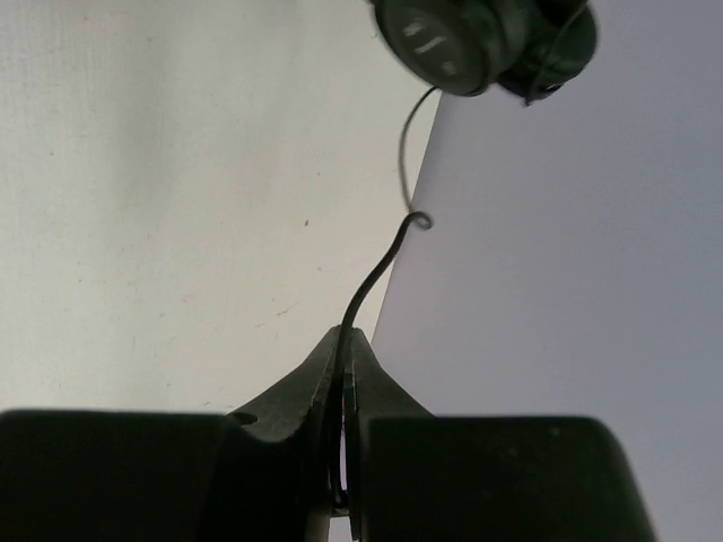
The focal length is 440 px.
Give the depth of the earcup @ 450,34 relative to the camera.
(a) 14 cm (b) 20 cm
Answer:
b
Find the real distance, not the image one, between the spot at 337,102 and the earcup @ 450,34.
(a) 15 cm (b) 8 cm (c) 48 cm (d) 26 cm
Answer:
d
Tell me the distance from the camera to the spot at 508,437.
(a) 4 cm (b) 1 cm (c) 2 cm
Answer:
a
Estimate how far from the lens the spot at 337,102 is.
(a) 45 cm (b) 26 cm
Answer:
a
